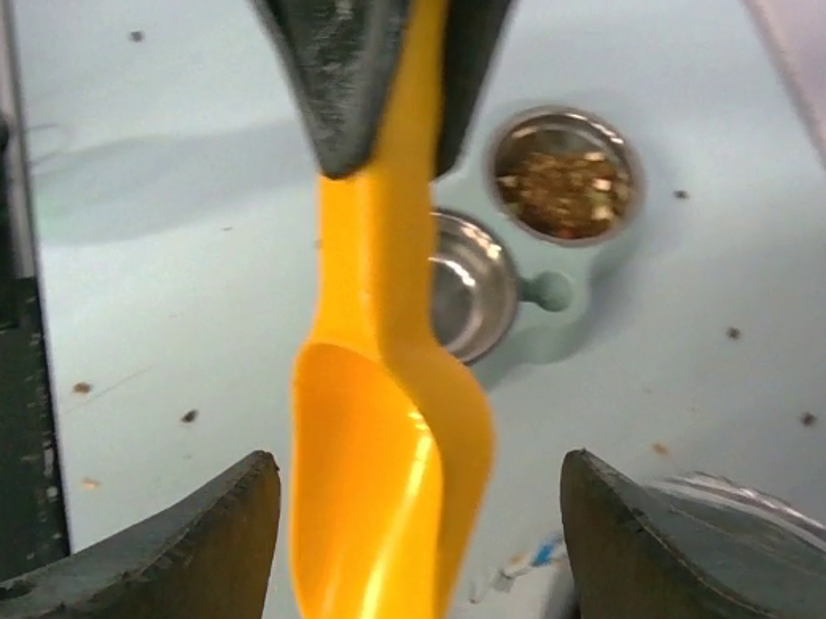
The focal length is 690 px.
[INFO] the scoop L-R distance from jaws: left 0.6 cm
